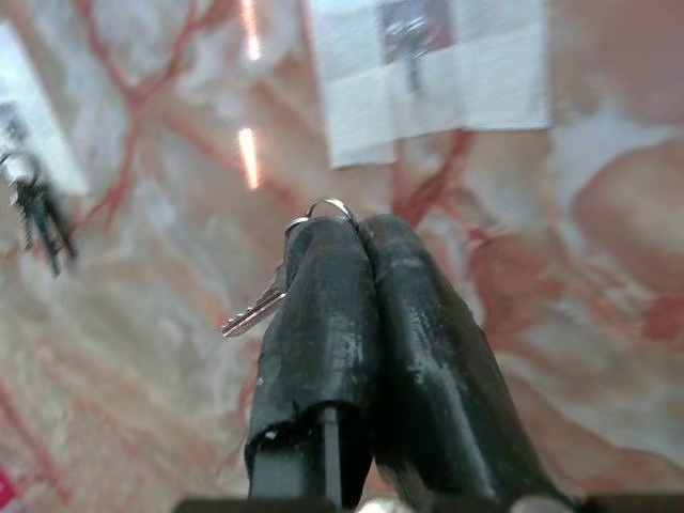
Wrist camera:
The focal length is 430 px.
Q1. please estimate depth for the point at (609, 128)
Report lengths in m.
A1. 0.170

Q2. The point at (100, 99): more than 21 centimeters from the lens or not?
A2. yes

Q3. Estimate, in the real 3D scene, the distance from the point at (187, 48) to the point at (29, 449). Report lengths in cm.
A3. 62.8

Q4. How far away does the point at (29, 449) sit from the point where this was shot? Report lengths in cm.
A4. 58.6

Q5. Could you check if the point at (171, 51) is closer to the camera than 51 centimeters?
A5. yes

